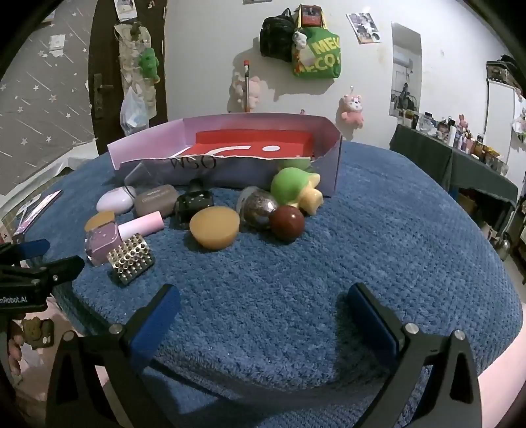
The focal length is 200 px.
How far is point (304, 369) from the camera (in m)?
0.078
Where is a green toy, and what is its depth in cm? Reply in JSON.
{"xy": [293, 186], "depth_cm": 16.7}
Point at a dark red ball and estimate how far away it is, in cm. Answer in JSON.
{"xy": [287, 220], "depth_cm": 14.3}
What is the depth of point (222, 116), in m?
0.375
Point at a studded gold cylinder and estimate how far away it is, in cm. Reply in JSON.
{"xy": [132, 257], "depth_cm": 11.3}
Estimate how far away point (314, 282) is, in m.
0.121
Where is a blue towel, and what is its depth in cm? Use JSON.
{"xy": [263, 333], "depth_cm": 9.5}
